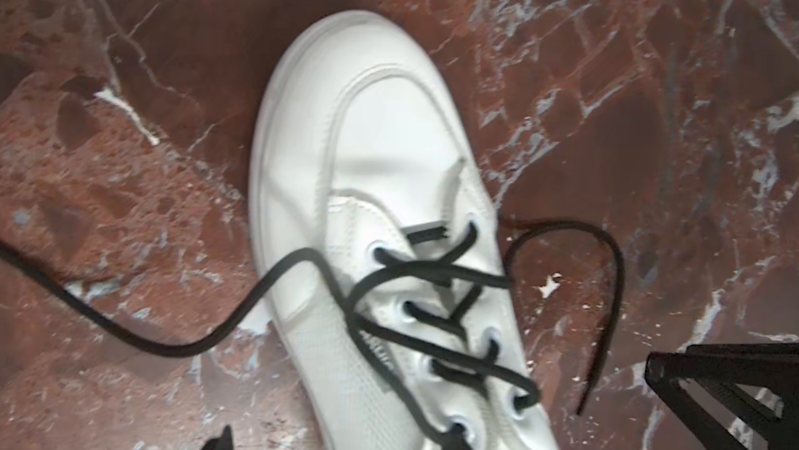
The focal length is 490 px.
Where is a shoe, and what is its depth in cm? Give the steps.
Position in the image: (365, 186)
Endpoints: (289, 354), (506, 280)
Size in the image = √((506 - 289)² + (354 - 280)²) = 229 px
Real size ≈ 8.3 cm
Distance = focal length × real size / size in the image = 490 × 8.3 / 229 = 17.8 cm
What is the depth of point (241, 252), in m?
0.20
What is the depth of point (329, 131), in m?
0.17
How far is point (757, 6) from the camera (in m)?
0.31
